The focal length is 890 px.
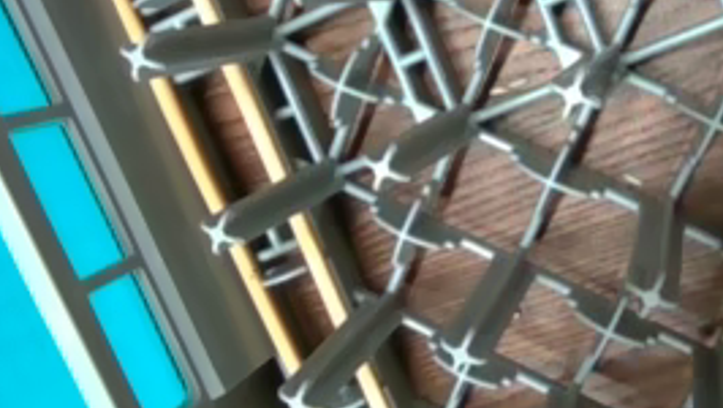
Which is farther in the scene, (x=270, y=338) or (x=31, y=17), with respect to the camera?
(x=270, y=338)

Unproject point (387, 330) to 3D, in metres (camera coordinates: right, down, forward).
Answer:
(0.010, 0.044, 0.307)

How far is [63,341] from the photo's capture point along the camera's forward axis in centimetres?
26.6

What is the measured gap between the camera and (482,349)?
23.6 centimetres

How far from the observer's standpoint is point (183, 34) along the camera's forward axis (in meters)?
0.257

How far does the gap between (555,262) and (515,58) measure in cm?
7.4

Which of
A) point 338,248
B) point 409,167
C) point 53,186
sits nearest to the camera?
point 409,167

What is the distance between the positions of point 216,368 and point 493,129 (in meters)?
0.124

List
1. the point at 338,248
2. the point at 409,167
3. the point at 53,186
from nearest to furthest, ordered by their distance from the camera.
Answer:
the point at 409,167 → the point at 338,248 → the point at 53,186

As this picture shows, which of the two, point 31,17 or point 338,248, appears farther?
point 338,248

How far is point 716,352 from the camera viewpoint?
0.932ft

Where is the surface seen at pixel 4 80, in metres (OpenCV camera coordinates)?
(-0.141, -0.049, 0.371)

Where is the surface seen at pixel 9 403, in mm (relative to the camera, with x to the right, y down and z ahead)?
(-157, 91, 414)

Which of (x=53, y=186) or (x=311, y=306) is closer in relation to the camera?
(x=311, y=306)

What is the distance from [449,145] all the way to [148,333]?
0.175m

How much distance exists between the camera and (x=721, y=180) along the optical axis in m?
0.280

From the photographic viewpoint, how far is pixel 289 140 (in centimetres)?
32.0

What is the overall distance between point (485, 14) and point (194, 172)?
120 millimetres

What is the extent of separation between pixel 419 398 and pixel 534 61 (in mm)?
135

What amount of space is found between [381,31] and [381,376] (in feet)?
0.401

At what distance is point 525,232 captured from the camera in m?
0.310

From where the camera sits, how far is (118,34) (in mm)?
318

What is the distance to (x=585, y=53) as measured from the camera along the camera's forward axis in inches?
10.87
